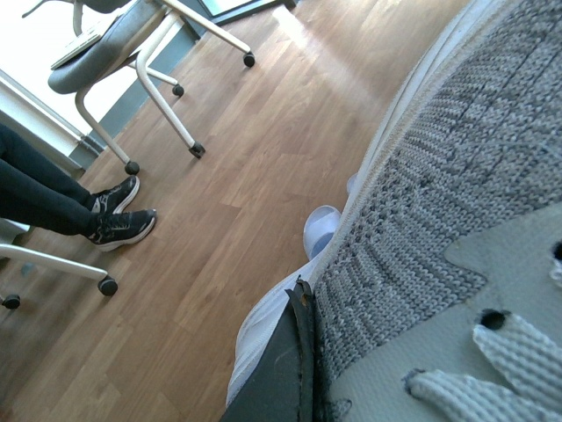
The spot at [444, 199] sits 73 mm from the camera.
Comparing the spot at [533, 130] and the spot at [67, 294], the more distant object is the spot at [67, 294].
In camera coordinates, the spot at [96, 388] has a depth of 841 mm.
